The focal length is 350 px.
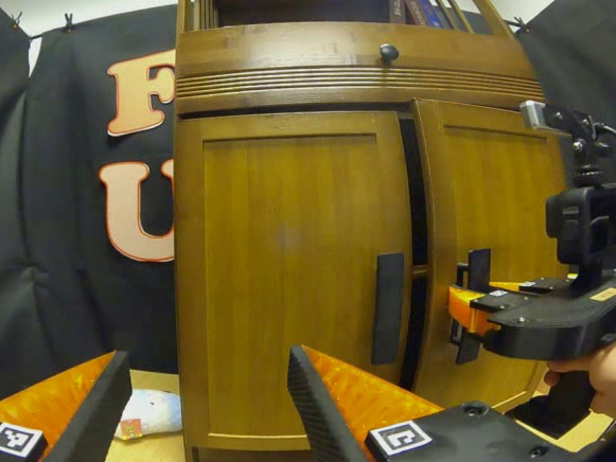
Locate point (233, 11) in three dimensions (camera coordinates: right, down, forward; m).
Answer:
(-0.156, -0.677, 0.729)

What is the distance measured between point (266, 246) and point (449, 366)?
304 mm

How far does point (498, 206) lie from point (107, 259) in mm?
953

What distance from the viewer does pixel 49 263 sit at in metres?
0.78

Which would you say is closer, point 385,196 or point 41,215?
point 385,196

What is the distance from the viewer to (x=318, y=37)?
1.283 feet

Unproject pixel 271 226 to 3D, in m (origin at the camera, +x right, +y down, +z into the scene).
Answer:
(-0.041, -0.006, 0.385)

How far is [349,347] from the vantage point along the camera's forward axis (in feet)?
1.31

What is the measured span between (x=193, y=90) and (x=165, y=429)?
0.63 meters

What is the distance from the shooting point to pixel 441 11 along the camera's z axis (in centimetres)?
59.7

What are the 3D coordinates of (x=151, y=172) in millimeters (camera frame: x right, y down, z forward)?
(-410, -176, 812)

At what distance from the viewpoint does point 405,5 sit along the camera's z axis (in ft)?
1.97

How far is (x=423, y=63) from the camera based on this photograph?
0.40 metres

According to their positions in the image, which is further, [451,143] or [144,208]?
[144,208]

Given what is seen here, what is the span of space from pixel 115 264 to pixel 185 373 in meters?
0.63

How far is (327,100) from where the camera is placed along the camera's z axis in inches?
15.21

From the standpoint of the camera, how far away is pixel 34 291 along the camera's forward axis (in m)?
0.73

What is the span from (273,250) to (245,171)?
10.8cm

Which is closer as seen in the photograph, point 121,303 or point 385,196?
point 385,196

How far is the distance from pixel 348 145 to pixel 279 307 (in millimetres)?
229

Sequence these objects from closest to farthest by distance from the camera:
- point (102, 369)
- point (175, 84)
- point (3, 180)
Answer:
point (102, 369)
point (175, 84)
point (3, 180)

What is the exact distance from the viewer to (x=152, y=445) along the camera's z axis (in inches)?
17.49

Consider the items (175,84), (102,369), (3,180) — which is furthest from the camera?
(3,180)
